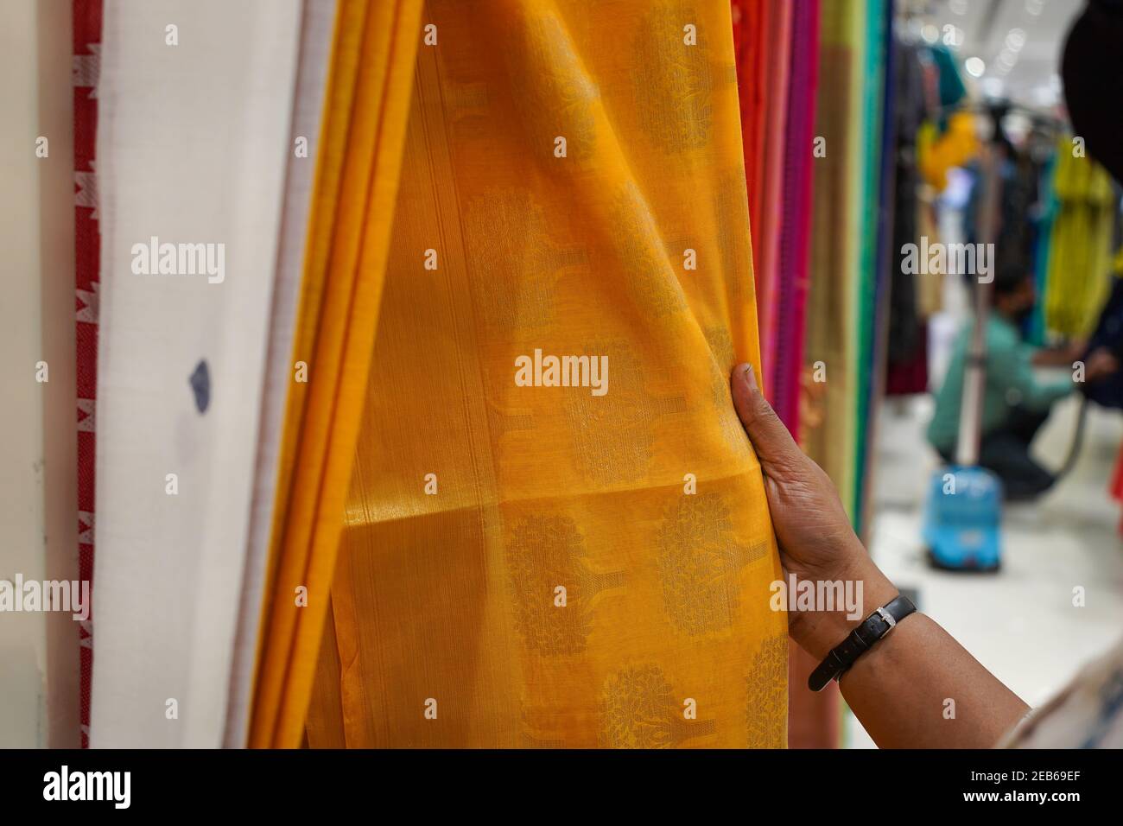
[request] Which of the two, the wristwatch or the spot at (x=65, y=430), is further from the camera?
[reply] The wristwatch.
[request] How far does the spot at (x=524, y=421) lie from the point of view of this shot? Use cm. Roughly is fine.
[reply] 56 centimetres.
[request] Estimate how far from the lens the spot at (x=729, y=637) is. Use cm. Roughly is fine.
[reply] 56 centimetres.
